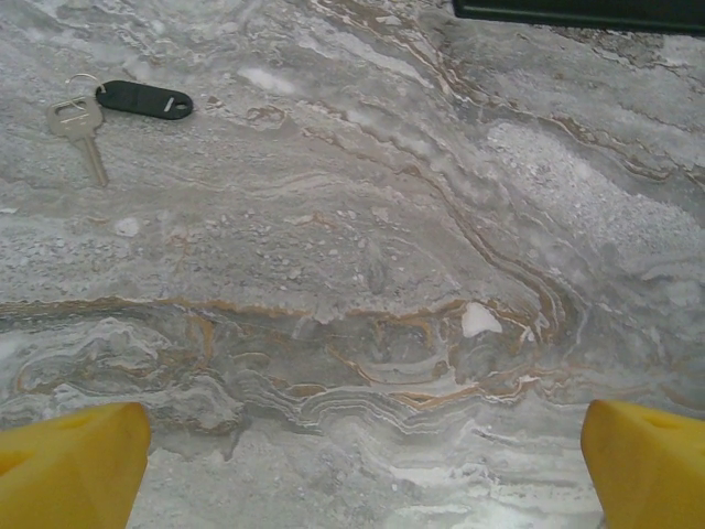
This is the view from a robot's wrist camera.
Query: Would moving the gripper right in the camera's view bring it closer to the black tag at (143, 100)?
Result: no
Query: If the gripper was sweeping rightward in the camera view to line up with the silver key at (79, 127) and stopped now, which describes its error, overshot or stopped short?
Result: overshot
